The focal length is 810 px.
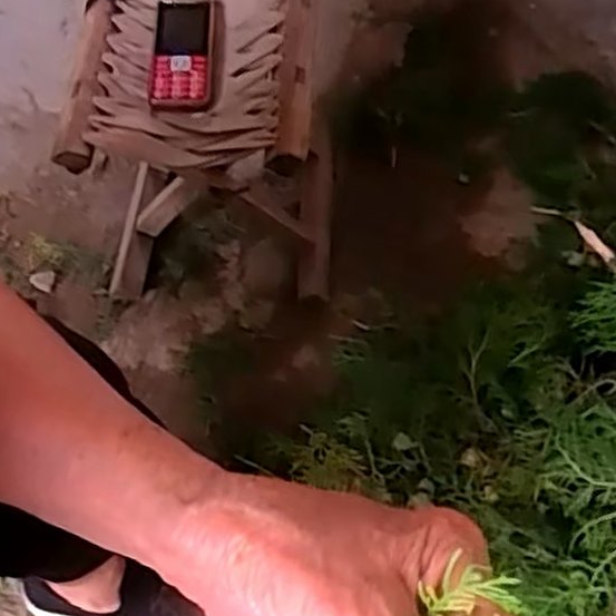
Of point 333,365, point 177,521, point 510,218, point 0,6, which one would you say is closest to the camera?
point 177,521

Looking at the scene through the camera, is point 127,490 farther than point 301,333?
No

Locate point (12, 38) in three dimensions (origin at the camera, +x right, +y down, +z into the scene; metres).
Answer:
(-0.429, -0.392, 1.171)

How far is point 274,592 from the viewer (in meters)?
0.241

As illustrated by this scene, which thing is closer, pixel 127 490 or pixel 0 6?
pixel 127 490

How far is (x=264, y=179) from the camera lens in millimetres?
994

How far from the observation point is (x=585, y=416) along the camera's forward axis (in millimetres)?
704

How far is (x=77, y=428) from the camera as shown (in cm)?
27.9

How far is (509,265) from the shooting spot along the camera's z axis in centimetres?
92.5

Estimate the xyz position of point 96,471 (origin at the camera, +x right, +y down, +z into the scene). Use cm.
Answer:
(-7.1, 5.5, 27.1)

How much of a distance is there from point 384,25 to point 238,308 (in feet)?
1.664

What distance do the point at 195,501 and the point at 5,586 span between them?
1.889 feet

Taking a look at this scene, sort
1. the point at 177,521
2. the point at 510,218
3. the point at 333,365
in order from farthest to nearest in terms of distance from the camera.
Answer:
the point at 510,218, the point at 333,365, the point at 177,521

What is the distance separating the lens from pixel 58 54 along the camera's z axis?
3.741 ft

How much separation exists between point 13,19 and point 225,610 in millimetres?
1139

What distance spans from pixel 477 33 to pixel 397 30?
4.71 inches

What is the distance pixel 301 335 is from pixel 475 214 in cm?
26.8

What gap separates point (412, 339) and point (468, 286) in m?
0.084

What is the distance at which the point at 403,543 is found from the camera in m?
0.246

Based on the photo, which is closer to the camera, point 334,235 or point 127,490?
point 127,490

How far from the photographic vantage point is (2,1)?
1204 millimetres

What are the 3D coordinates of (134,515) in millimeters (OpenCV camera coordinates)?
(-57, 68, 265)

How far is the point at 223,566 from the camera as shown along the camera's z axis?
25.0cm
